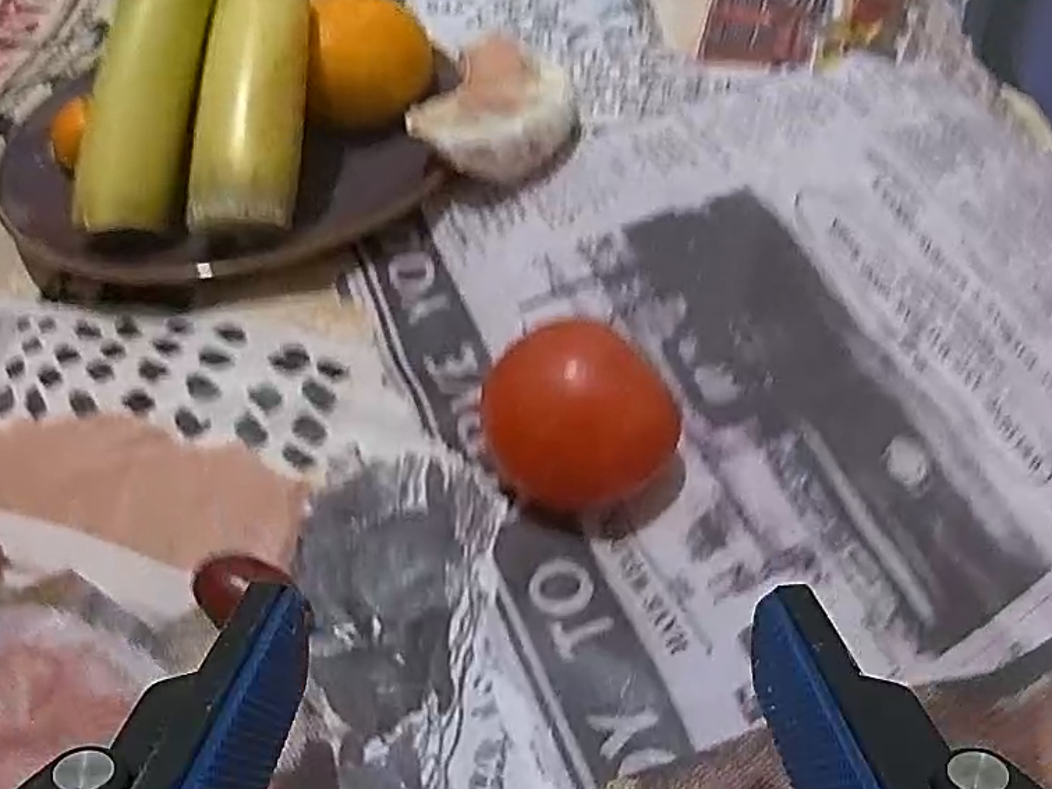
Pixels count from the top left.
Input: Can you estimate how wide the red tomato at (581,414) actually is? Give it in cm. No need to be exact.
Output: 5 centimeters
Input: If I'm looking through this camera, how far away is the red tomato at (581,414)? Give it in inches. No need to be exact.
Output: 8 inches
